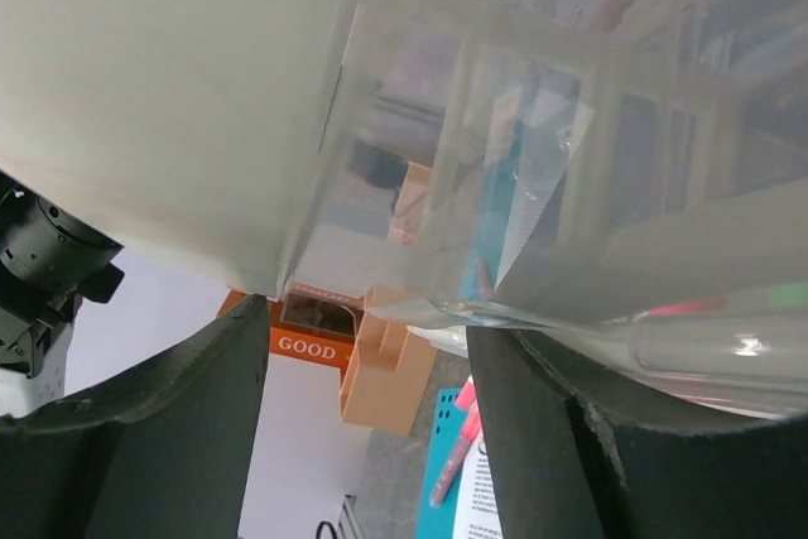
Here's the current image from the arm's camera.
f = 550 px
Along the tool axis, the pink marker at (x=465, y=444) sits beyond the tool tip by seventy millimetres.
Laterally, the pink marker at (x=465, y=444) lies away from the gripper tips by seventy-six millimetres to the right.
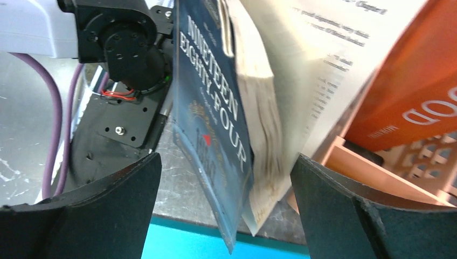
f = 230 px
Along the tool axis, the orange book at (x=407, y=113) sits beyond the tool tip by twenty-eight millimetres.
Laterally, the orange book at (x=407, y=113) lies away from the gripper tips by one hundred twenty-five millimetres to the right.
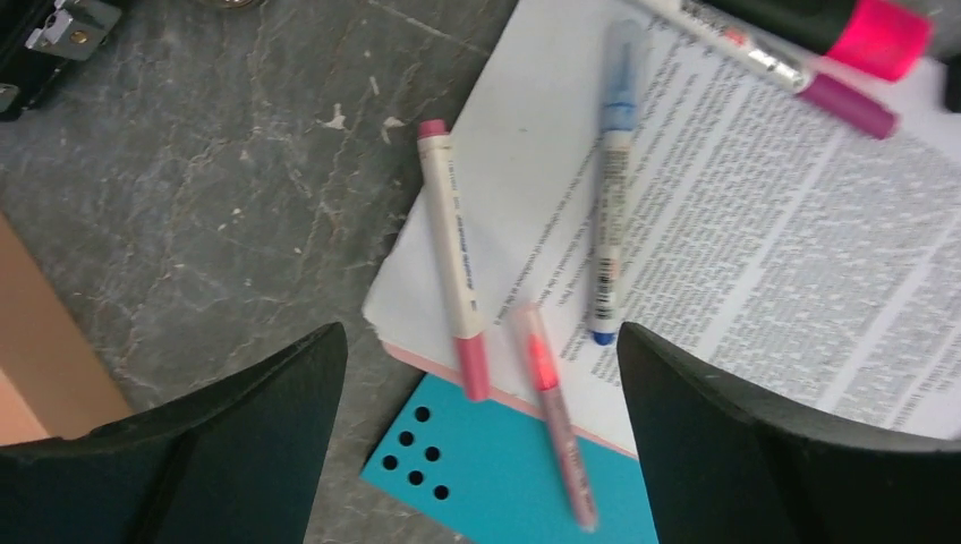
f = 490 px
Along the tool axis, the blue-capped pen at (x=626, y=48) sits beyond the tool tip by one hundred sixteen millimetres.
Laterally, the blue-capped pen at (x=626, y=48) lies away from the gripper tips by fifty-nine millimetres to the right.
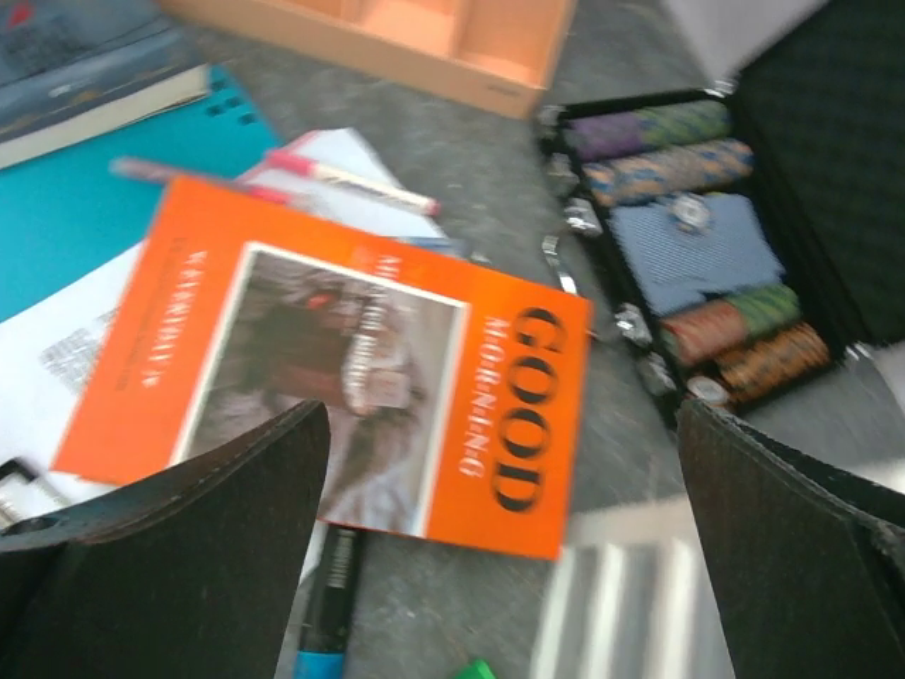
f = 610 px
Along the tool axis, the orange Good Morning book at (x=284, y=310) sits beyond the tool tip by one hundred fifty-four millimetres.
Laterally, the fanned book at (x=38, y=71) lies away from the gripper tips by two hundred eighty-six millimetres to the left.
